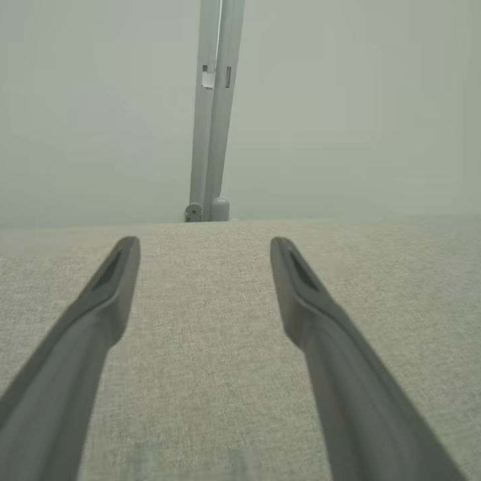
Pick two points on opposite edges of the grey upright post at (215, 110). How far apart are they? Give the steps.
True size: about 7.0 cm
Opposite edges: (194, 109), (230, 112)
Apparent size = sqrt((230 - 194)^2 + (112 - 109)^2) = 36 px
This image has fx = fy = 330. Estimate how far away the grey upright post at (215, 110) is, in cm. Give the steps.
Depth = focal length * true size / apparent size = 330 * 7.0 / 36 = 64.2 cm
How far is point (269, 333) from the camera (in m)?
0.23
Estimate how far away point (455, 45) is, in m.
0.62
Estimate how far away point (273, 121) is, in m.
0.64
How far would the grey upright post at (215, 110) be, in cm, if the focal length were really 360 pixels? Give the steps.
Depth = focal length * true size / apparent size = 360 * 7.0 / 36 = 70.0 cm
